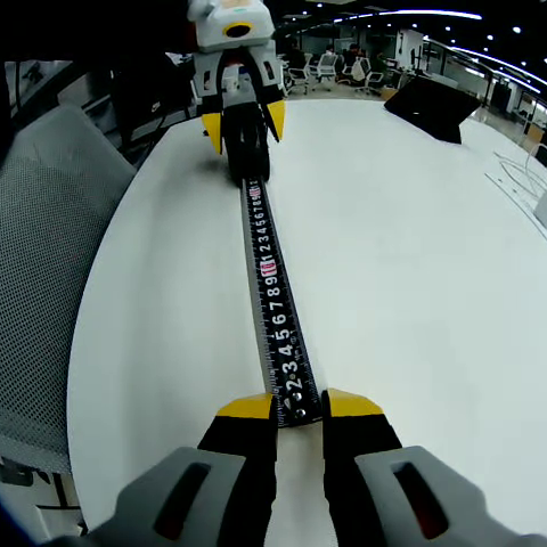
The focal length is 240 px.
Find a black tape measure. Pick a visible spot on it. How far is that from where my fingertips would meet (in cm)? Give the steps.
Where the fingertips would meet: at (300, 390), depth: about 12.5 cm
Black tape measure: at (285, 359), depth: about 12.9 cm
Ahead = object depth - fingertip depth = 12.9 - 12.5 = 0.4 cm
Right of the fingertips: about -0.8 cm
Down from the fingertips: about -1.8 cm
Total distance = sqrt(ahead^2 + right^2 + down^2) = sqrt(0.4^2 + (-0.8)^2 + (-1.8)^2) = 2.0 cm
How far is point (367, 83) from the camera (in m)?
3.434
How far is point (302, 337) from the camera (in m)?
0.136
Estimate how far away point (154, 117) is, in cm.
79.7
